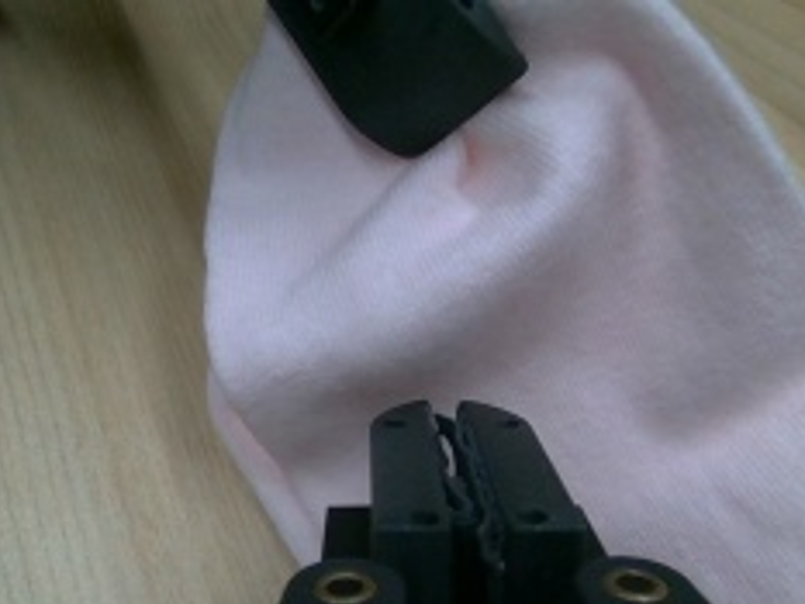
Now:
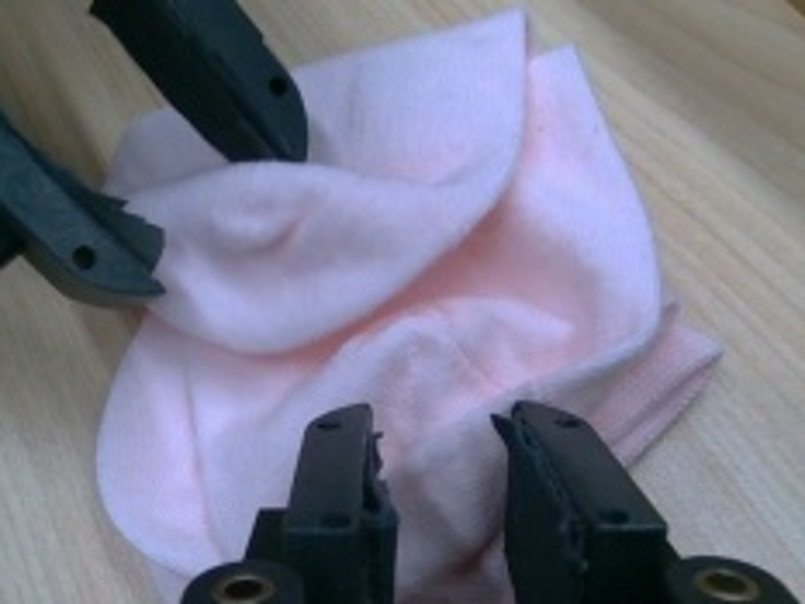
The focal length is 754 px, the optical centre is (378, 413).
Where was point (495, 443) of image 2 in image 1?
moved
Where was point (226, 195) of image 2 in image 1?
moved
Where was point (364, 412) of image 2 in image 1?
on the gripper
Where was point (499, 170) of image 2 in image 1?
moved
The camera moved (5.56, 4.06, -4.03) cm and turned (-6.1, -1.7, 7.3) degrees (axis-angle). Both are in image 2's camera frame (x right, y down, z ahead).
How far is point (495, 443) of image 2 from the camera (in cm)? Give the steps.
In image 1: it moved, so can't triangulate
Depth by eye ≈ 9.5 cm
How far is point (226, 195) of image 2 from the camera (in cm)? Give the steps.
In image 1: it moved, so can't triangulate
Depth by eye ≈ 11.7 cm
